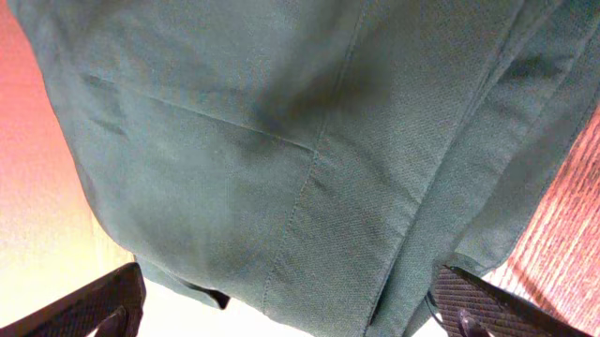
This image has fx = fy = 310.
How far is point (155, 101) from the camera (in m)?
0.134
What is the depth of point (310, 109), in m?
0.109
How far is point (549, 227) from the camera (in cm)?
10.7
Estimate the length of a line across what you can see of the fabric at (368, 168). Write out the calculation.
True size ≈ 23.3 cm
Endpoints: (77, 168), (557, 168)
Apparent size = 557 - 77 = 480 px
